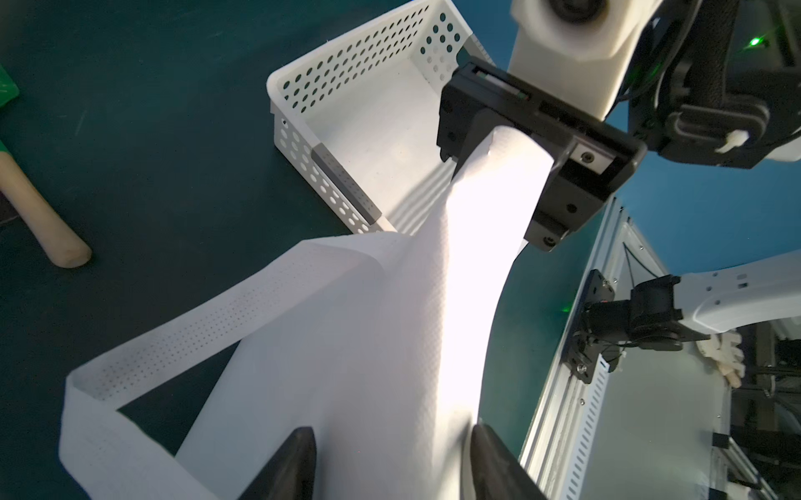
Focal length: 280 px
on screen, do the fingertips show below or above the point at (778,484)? In the image, the fingertips are above the point at (778,484).
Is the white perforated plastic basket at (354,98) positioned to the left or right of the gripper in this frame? Easy: left.
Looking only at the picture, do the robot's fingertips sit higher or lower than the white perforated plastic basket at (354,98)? The robot's fingertips are lower in the picture.
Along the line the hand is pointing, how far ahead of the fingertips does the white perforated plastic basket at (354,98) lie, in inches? About 13.7 inches.
